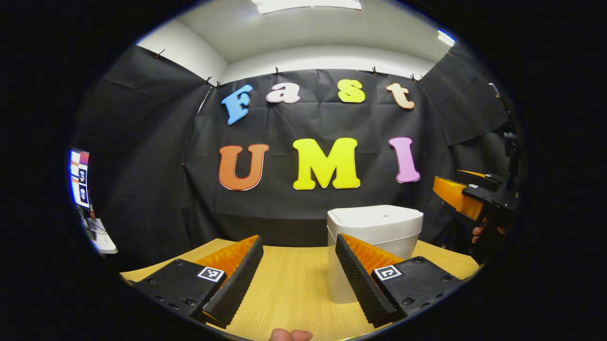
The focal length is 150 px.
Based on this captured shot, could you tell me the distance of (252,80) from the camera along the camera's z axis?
2.814ft

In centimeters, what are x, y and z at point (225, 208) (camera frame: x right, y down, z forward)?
(-39.7, 21.0, 70.8)

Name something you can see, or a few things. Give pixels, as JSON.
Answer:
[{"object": "wooden desktop", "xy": [294, 289]}]

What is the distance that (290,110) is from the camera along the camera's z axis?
801 mm

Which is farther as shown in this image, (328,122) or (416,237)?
(328,122)

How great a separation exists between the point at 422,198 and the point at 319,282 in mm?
696

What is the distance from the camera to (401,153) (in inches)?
26.97

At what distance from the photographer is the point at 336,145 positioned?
76.0cm

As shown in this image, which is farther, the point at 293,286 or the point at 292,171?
the point at 292,171

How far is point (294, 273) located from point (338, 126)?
0.80 meters

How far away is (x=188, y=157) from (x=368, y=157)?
1016 millimetres

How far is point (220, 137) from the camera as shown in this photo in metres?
0.79

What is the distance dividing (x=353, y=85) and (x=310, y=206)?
0.90 m

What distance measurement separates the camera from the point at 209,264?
7.3cm

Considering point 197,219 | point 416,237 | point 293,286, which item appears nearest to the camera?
point 416,237

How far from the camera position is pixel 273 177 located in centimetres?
75.0

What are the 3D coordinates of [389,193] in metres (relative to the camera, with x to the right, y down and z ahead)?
(0.454, 0.123, 0.685)

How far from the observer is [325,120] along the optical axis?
2.580 feet
